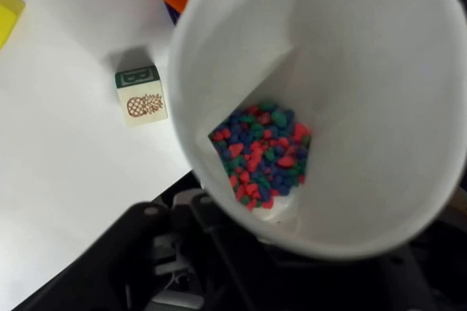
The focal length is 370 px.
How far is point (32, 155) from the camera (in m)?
0.28
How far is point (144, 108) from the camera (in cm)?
25.3
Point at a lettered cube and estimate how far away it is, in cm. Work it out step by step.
Pixel: (138, 82)
Opposite edges: (134, 69), (147, 123)
Apparent span = √((147 − 134)² + (123 − 69)²) = 56 px
True span ≈ 3.9 cm
Distance from the camera = focal length × true span / apparent span = 370 × 3.9 / 56 = 25.8 cm
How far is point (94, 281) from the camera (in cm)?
8.3
